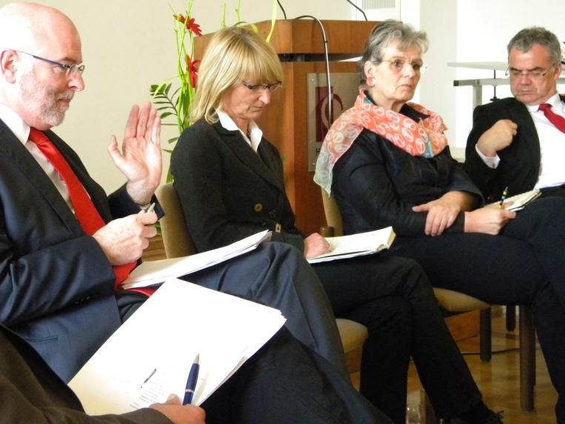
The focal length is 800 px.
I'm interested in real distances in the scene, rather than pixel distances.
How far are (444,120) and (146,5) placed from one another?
256 cm

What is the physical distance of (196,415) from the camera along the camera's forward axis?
123 centimetres

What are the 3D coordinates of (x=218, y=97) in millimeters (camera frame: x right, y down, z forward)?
(-191, -342, 2393)

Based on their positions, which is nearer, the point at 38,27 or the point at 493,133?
the point at 38,27

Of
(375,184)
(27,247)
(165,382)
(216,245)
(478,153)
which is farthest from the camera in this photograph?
(478,153)

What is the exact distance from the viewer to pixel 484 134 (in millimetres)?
3066

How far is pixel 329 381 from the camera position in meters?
1.47

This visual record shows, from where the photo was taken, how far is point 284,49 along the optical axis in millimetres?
2932

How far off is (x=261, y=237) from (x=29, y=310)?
499mm

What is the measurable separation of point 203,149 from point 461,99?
13.7 feet

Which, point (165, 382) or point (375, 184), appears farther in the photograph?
point (375, 184)

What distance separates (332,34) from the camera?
301 centimetres

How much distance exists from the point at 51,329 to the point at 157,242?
3.06 m

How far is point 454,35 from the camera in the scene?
19.6ft

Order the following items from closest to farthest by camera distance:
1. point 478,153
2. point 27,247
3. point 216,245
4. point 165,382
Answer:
point 165,382 < point 27,247 < point 216,245 < point 478,153

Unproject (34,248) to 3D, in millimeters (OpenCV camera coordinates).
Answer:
(-500, 74, 1618)

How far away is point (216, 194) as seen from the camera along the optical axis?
221 cm

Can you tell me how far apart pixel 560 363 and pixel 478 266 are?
1.20ft

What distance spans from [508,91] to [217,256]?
176 inches

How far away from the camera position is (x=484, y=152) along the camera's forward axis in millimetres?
3046

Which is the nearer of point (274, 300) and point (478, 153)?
point (274, 300)

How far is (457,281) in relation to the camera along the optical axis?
8.13ft

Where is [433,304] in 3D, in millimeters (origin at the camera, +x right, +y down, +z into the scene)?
(416, 255, 2214)
